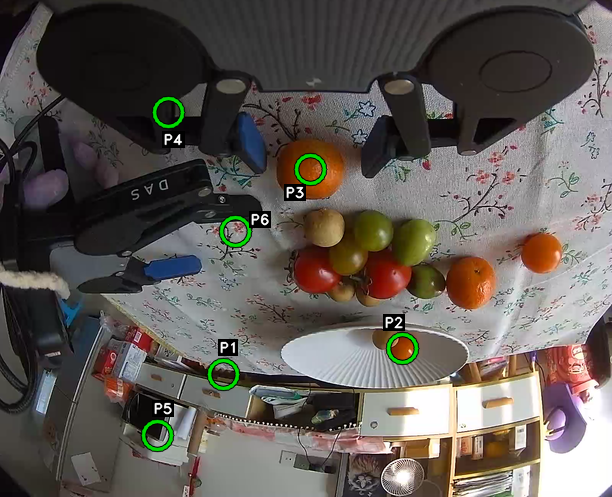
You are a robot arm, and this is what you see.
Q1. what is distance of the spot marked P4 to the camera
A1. Approx. 0.067 m

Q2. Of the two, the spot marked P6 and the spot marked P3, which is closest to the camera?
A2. The spot marked P3

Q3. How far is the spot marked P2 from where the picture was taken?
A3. Approx. 0.277 m

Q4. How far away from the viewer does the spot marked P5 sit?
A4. Approx. 1.081 m

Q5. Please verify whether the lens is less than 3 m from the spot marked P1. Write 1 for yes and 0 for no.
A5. 1

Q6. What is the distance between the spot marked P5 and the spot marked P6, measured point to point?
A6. Approx. 1.600 m

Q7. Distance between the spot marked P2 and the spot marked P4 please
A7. Approx. 0.293 m

